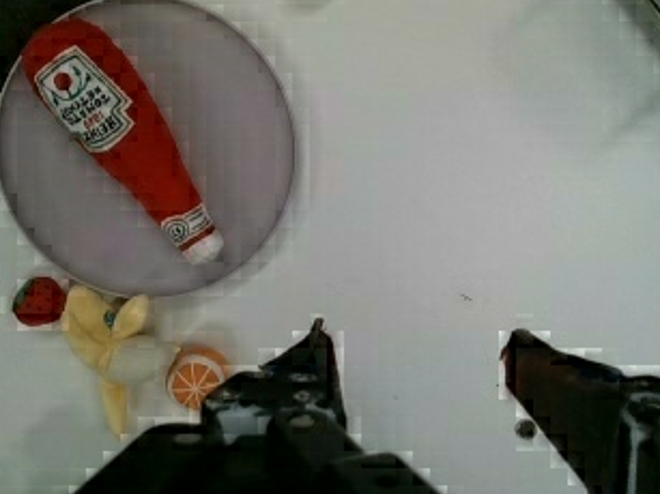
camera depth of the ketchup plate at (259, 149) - 0.551 meters
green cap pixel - not in this picture
